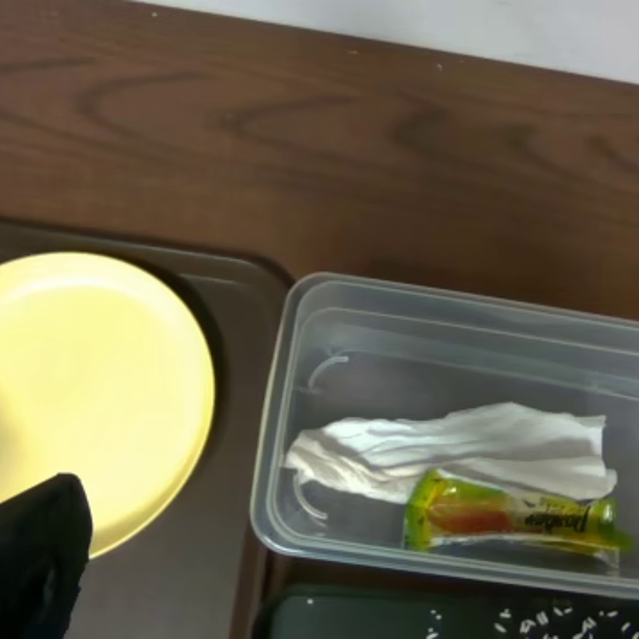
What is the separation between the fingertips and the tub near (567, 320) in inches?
~9.0 in
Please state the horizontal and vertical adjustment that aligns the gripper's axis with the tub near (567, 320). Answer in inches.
4.0 in right; 2.1 in down
